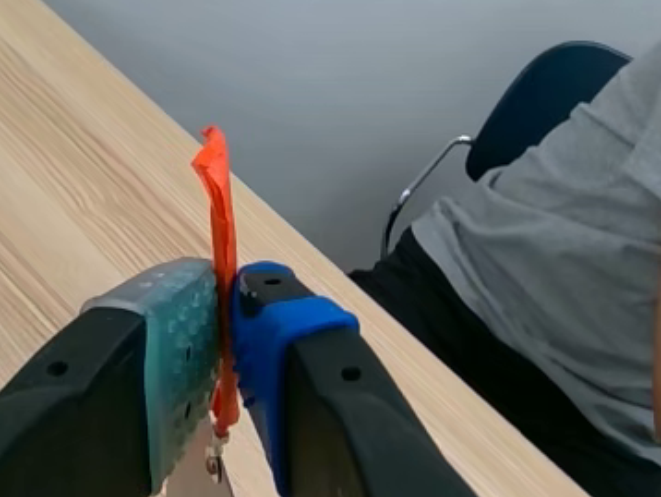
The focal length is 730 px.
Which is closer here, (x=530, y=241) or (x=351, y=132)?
(x=530, y=241)

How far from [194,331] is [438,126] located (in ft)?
3.17

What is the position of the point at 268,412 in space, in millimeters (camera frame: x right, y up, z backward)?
(-9, -24, -106)

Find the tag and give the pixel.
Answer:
[220,230]

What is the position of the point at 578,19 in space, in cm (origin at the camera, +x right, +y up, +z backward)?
(31.6, 29.2, -94.4)

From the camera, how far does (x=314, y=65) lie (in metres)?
0.97

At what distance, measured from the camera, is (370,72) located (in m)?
0.98

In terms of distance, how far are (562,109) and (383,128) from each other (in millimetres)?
262

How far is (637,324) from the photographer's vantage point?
0.71m

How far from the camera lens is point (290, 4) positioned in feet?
2.98

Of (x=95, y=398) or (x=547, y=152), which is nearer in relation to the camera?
(x=95, y=398)

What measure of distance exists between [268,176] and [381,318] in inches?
22.31

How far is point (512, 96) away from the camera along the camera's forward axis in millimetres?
903

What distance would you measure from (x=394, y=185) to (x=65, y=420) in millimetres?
1052

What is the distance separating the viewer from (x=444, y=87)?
1.00m

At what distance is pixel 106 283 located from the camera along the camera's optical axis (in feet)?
1.65

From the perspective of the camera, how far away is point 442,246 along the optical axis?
0.83 meters

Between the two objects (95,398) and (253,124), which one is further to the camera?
(253,124)
